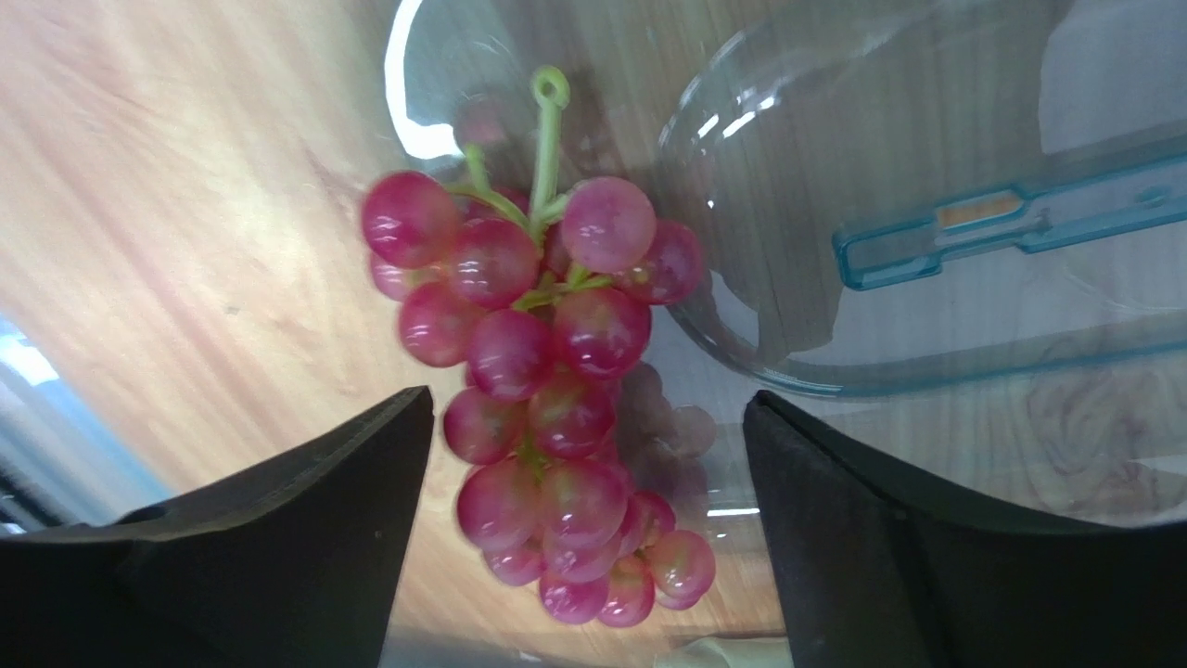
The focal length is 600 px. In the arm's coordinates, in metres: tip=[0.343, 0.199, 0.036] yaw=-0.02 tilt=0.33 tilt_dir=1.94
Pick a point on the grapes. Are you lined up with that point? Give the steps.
Grapes: pixel (537, 348)
Going straight down, the gripper lands at: (583, 400)
Gap right in the image ≈ -0.006 m
Gap up in the image ≈ 0.031 m
Image right, in the arm's axes = (cos(yaw), sin(yaw)) = (cos(-0.02), sin(-0.02)) = (1.000, -0.020)
Image up, in the arm's axes = (-sin(yaw), cos(yaw)) = (0.020, 1.000)
Move = gap right × image right + gap up × image up = -0.006 × (1.000, -0.020) + 0.031 × (0.020, 1.000) = (-0.005, 0.031) m
New position = tip + move = (0.343, 0.199) + (-0.005, 0.031) = (0.338, 0.230) m
Distance to move = √((-0.005)² + 0.031²) = 0.031 m
Lined up (within 0.02 m)? 0.031 ≥ 0.02, so no
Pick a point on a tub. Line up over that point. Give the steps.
Tub: pixel (975, 348)
Going straight down, the gripper lands at: (583, 400)
Gap right in the image ≈ 0.093 m
Gap up in the image ≈ 0.014 m
Image right, in the arm's axes = (cos(yaw), sin(yaw)) = (cos(-0.02), sin(-0.02)) = (1.000, -0.020)
Image up, in the arm's axes = (-sin(yaw), cos(yaw)) = (0.020, 1.000)
Move = gap right × image right + gap up × image up = 0.093 × (1.000, -0.020) + 0.014 × (0.020, 1.000) = (0.093, 0.012) m
New position = tip + move = (0.343, 0.199) + (0.093, 0.012) = (0.436, 0.211) m
Distance to move = √(0.093² + 0.012²) = 0.094 m
Already lined up (within 0.02 m)? 0.094 ≥ 0.02, so no
